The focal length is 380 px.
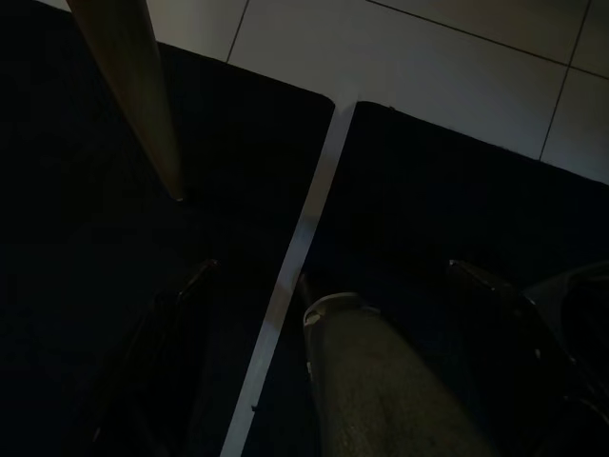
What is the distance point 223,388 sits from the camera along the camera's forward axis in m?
0.53

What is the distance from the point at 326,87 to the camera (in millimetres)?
544

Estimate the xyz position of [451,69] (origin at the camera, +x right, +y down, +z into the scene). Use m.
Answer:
(0.215, -0.233, 0.557)

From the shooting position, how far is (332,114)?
54.2 centimetres

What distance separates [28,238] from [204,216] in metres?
0.23

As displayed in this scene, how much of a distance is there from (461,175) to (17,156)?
61.2cm

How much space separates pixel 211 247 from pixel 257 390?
0.688 ft

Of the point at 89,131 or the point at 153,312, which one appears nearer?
the point at 153,312

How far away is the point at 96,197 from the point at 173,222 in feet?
0.35

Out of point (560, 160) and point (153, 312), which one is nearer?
point (153, 312)

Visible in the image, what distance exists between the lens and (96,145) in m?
0.52

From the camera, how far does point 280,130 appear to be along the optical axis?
21.17 inches

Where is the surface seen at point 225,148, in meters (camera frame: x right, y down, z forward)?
(-0.111, -0.113, 0.532)

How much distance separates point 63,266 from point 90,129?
0.616 feet

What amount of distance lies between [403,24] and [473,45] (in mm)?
108

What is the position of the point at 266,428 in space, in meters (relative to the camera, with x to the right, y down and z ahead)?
(-0.053, 0.279, 0.531)

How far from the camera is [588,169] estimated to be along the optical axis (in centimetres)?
56.3

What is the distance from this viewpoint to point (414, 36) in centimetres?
55.6

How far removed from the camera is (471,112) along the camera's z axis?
1.822 ft

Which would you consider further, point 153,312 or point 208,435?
point 208,435

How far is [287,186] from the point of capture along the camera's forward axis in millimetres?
536
